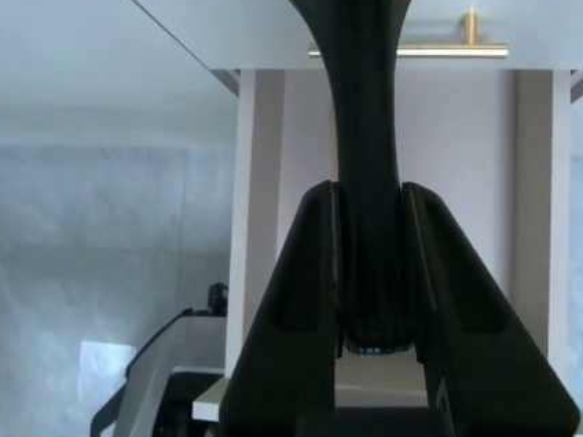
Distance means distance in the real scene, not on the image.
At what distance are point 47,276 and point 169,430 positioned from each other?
60.4 centimetres

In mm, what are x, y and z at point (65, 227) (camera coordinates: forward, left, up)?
(1200, 574, -23)

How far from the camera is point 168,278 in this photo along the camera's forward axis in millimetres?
1155

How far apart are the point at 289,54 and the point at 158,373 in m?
0.641

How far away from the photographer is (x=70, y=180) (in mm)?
1188

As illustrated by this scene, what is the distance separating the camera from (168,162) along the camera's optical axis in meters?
1.137

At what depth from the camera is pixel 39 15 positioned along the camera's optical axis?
348 millimetres

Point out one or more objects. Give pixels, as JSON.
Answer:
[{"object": "slim black utensil", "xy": [358, 85]}]

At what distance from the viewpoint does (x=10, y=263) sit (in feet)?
4.015

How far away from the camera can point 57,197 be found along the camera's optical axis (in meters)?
1.198

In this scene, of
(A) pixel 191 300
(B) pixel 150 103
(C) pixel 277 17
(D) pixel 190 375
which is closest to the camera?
(C) pixel 277 17

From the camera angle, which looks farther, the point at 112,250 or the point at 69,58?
the point at 112,250

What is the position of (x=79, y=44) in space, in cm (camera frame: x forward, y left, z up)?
(39.8, 18.1, 15.0)

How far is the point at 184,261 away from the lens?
3.757 feet

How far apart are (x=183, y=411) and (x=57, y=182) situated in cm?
70.1

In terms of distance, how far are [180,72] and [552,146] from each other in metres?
0.401

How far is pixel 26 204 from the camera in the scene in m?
1.213

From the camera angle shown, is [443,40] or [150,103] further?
[150,103]
